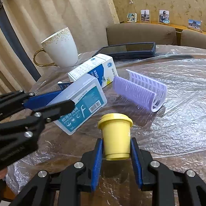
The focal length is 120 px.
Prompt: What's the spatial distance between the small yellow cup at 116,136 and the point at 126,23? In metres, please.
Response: ~1.425 m

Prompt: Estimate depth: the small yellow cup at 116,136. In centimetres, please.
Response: ~10.1 cm

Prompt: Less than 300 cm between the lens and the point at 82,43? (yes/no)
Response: yes

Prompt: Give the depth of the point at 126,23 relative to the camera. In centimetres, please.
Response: ~113.9 cm

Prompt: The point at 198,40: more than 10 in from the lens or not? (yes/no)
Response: yes

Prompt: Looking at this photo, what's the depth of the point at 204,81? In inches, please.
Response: ~5.7 in

